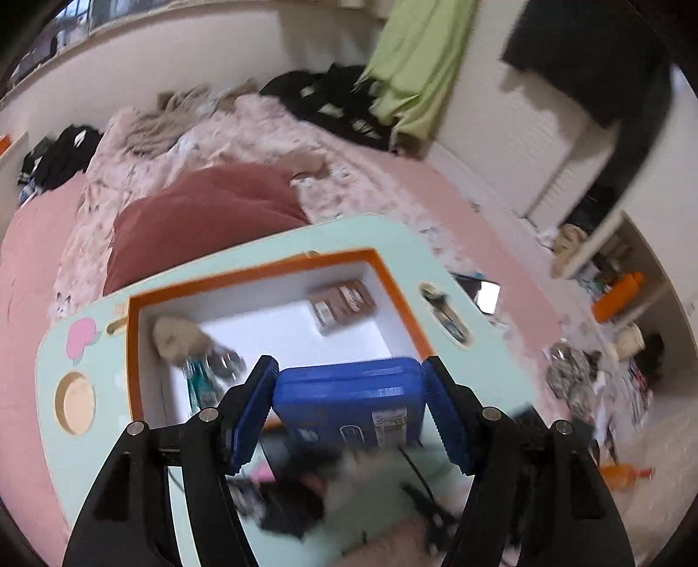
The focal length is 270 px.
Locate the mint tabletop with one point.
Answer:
[493, 362]

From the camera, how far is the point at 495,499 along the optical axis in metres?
0.040

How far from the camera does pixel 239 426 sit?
71mm

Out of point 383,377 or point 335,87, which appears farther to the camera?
point 335,87

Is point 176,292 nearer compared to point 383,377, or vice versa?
point 383,377

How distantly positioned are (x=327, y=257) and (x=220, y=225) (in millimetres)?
166

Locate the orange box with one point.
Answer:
(402, 300)

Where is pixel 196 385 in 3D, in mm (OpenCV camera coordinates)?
(-136, 84, 201)

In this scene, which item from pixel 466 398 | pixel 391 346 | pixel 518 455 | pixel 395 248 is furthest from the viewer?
pixel 395 248

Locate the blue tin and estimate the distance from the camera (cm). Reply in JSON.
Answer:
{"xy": [349, 408], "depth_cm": 9.4}

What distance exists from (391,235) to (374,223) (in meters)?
0.031

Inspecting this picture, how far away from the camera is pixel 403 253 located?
0.364 m

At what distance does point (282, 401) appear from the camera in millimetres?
95

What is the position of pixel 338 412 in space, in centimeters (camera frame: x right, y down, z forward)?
(-0.4, 4.6, 9.6)

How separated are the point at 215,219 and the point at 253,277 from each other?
147 mm

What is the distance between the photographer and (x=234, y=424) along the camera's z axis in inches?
2.80

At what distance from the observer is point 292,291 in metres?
0.265

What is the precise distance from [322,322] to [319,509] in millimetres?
173

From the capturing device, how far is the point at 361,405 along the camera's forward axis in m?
0.093

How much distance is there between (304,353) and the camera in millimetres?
255
